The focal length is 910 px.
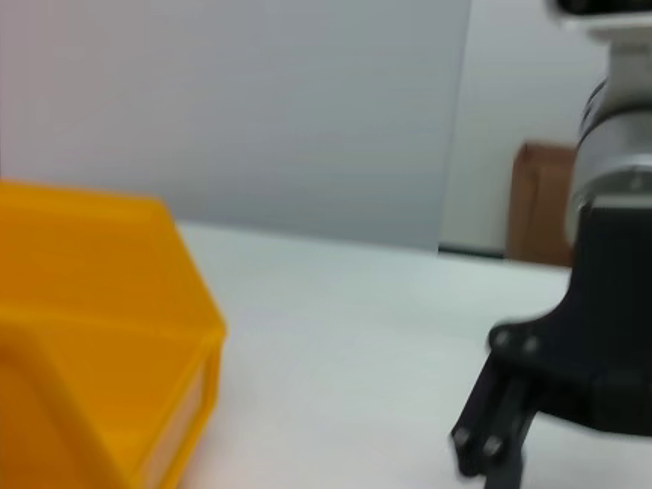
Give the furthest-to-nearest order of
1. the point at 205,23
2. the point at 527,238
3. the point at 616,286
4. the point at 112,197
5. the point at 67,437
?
the point at 527,238 → the point at 205,23 → the point at 112,197 → the point at 616,286 → the point at 67,437

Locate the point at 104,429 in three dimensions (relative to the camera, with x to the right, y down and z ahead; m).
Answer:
(-0.105, 0.088, 0.443)

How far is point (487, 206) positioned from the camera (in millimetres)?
2787

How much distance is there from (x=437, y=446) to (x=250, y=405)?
100mm

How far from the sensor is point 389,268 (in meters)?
0.70

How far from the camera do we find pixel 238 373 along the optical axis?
1.715 feet

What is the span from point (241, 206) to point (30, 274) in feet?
1.36

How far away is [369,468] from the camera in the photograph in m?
0.45

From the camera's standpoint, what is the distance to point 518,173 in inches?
101.42

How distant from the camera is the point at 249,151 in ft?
2.68

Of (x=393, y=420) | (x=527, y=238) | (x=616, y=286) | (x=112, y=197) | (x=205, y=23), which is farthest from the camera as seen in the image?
(x=527, y=238)

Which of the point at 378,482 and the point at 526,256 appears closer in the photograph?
the point at 378,482

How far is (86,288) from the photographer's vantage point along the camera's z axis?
427mm

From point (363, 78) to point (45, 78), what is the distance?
271 millimetres

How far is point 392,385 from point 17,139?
1.416 feet

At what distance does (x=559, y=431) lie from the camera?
1.624 ft

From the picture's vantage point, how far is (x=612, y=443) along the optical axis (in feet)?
1.60

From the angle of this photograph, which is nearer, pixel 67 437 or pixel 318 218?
pixel 67 437

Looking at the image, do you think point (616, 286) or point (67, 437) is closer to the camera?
point (67, 437)

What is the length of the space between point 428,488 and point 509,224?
2286 mm

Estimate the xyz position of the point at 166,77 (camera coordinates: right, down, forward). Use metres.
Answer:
(-0.137, -0.144, 0.786)

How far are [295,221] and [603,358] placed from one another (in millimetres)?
530

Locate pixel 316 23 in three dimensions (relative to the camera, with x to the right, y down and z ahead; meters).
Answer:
(-0.008, -0.192, 0.788)
